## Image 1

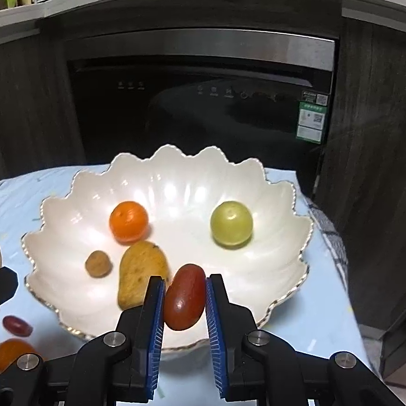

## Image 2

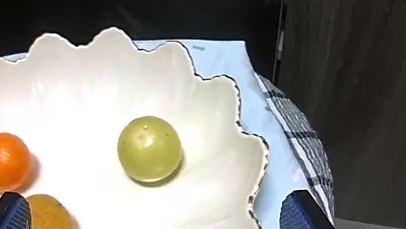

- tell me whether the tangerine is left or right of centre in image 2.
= left
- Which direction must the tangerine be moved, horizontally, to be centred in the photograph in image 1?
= right
